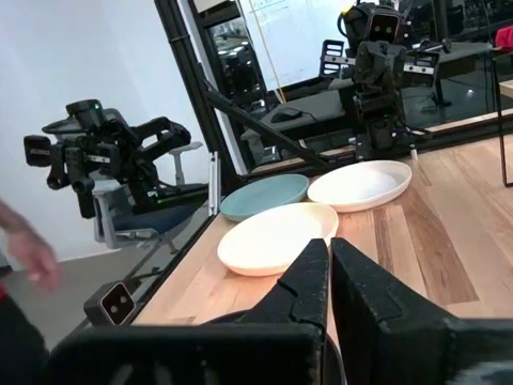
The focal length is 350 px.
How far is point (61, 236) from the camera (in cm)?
294.1
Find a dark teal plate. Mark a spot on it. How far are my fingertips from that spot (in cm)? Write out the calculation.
Where the fingertips would meet: pixel (329, 252), depth ≈ 10.9 cm
Dark teal plate: pixel (275, 191), depth ≈ 72.5 cm
Ahead = object depth − fingertip depth = 72.5 − 10.9 = 61.6 cm
Right of the fingertips ≈ -5.3 cm
Down from the fingertips ≈ -2.0 cm
Distance = √(ahead² + right² + down²) = √(61.6² + (-5.3)² + (-2.0)²) = 61.9 cm
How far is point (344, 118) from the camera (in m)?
1.074
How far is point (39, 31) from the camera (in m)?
2.364
